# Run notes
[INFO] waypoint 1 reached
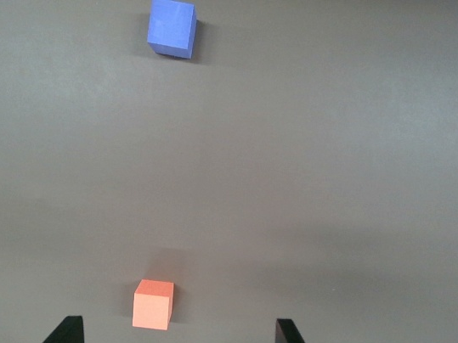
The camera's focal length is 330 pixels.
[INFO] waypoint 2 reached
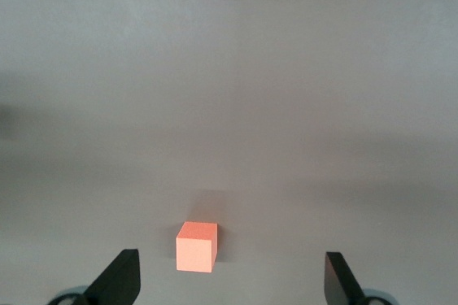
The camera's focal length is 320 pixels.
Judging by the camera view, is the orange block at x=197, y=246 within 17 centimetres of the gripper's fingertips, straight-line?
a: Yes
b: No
b
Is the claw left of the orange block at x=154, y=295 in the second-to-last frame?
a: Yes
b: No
b
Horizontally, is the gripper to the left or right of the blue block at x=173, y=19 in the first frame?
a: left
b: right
b
